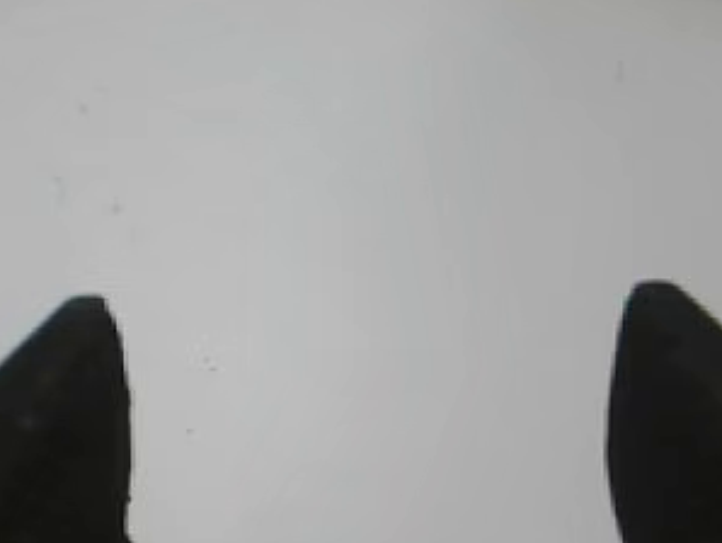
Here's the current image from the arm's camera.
Prompt: How far is point x=694, y=64 from me, looking through this camera? In mm, please. Roughly is fine.
Response: The range from the camera to point x=694, y=64 is 437 mm.

Prompt: In this image, is point x=602, y=362 over 700 mm away from the camera? Reply YES or NO.
Response: NO

Prompt: Q: distance between point x=265, y=507 and point x=52, y=73? In mm, please. Roughly is fine.
Response: Point x=52, y=73 lies at a distance from point x=265, y=507 of about 187 mm.

Prompt: depth from camera for point x=52, y=73
In mm, please. Roughly is fine.
Response: Point x=52, y=73 lies at roughly 439 mm from the camera.

Prompt: How far off is point x=396, y=170 from point x=694, y=64? In mm, please. Roughly is fine.
Response: Between point x=694, y=64 and point x=396, y=170, the distance is 123 mm.

Prompt: I want to know how far point x=396, y=170 is from the camera. In mm, please. Roughly is fine.
Response: In this image, the depth of point x=396, y=170 is roughly 413 mm.

